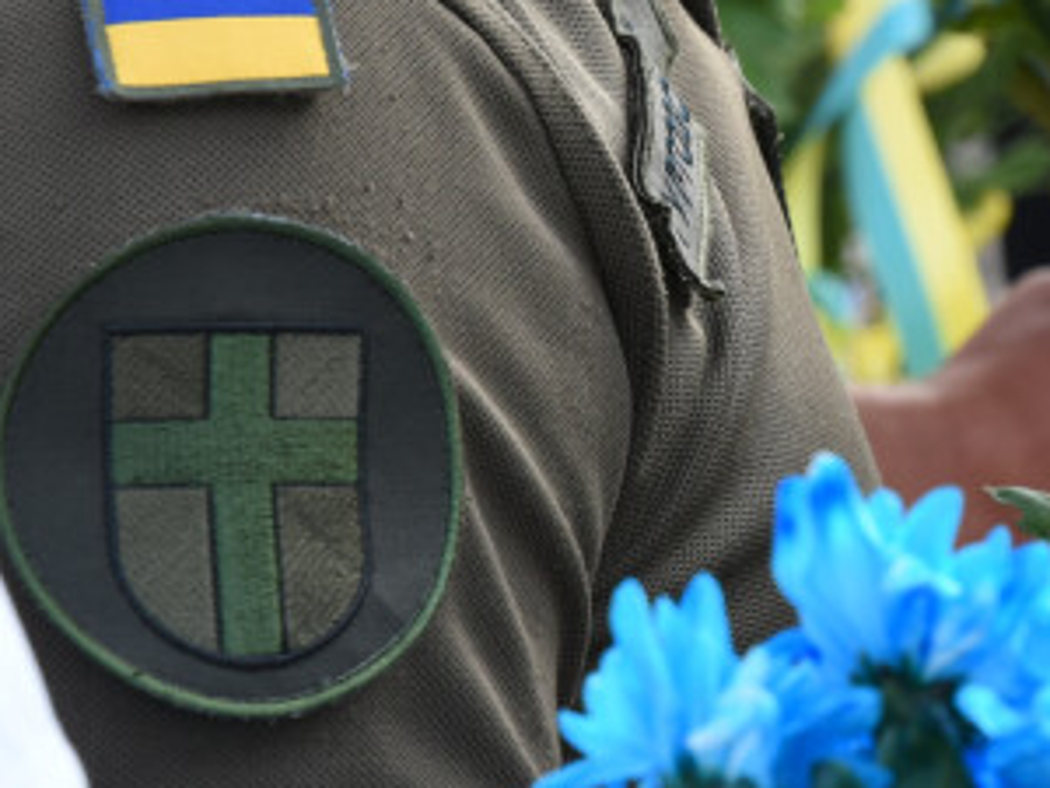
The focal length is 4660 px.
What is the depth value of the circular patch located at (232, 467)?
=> 1.005 metres from the camera.
